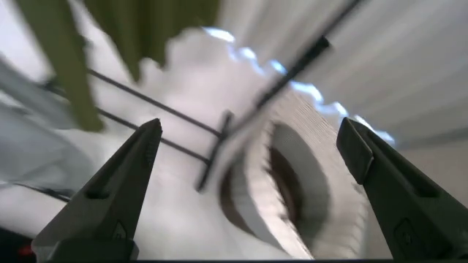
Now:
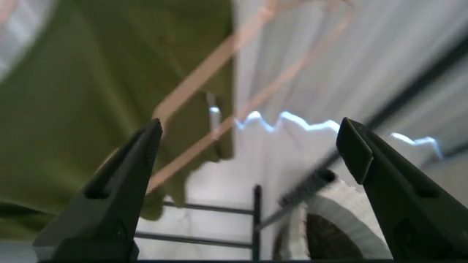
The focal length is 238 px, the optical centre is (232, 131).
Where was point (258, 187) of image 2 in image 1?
[230, 114]
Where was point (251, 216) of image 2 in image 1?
[215, 136]
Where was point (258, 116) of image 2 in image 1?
[251, 56]
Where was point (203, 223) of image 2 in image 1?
[165, 124]
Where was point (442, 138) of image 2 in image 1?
[397, 133]
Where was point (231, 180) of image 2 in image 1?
[205, 97]
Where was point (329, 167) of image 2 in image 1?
[328, 29]
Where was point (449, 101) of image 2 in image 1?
[418, 94]
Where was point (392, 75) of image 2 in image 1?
[385, 46]
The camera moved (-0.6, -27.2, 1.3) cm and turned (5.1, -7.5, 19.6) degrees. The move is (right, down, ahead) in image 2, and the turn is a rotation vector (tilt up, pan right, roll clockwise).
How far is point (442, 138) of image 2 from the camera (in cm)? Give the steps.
Match in image 1: (397, 133)
Lens distortion: small
With the camera's turn undone = (397, 133) rotated by (-5.1, 7.5, -19.6) degrees = (440, 88)
Parallax in y = 88 - 138 = -50 px
Pixels from centre = 88 - 131 = -43 px
Depth = (focal length * move down - pixels from centre * move ahead) / parallax = (238 * (-27.2) - (-43) * 1.3) / (-50) = (-6473.6 - (-55.9)) / (-50) = -6417.7 / (-50) = 128.4 cm
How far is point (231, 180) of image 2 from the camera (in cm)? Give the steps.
Match in image 1: (205, 97)
Lens distortion: small
With the camera's turn undone = (205, 97) rotated by (-5.1, 7.5, -19.6) degrees = (230, 124)
Parallax in y = 124 - 180 = -56 px
Pixels from centre = 124 - 131 = -7 px
Depth = (focal length * move down - pixels from centre * move ahead) / parallax = (238 * (-27.2) - (-7) * 1.3) / (-56) = (-6473.6 - (-9.1)) / (-56) = -6464.5 / (-56) = 115.4 cm
